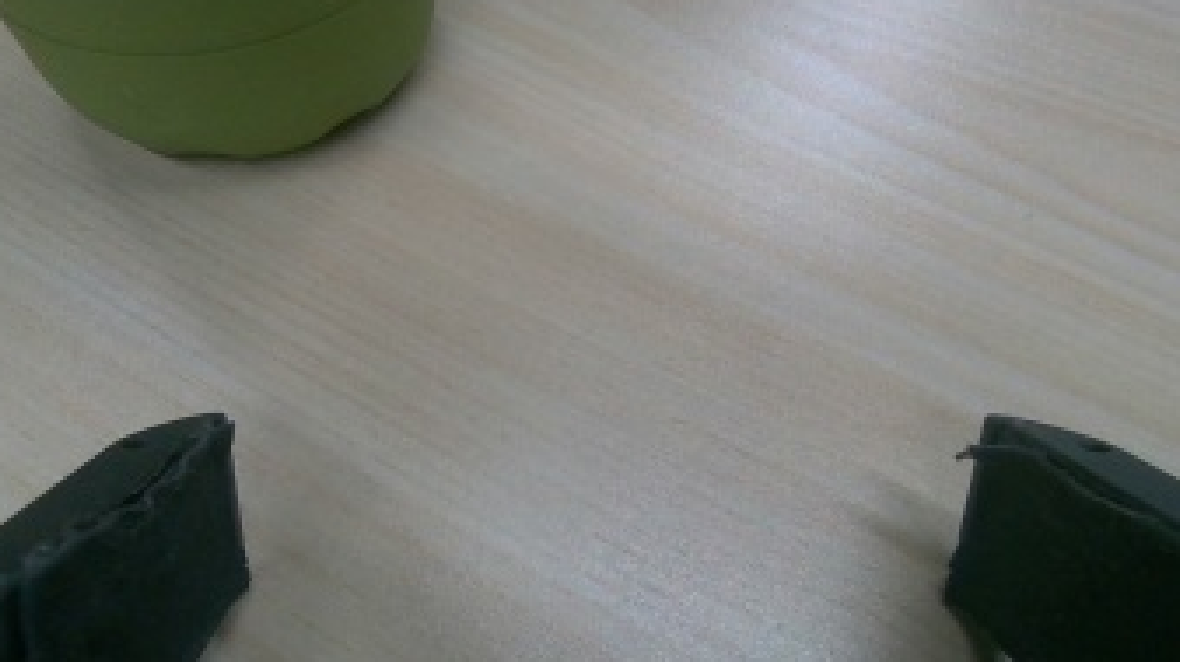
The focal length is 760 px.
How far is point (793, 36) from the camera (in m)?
0.146
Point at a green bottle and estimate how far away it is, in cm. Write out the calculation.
Position in the image: (215, 50)
Edges: (33, 63), (414, 63)
Size in the image = 414 - 33 = 381 px
Actual size ~ 5.7 cm
Distance from the camera = focal length * actual size / size in the image = 760 * 5.7 / 381 = 11.4 cm
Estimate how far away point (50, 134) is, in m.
0.133
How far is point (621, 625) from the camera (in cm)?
9.6
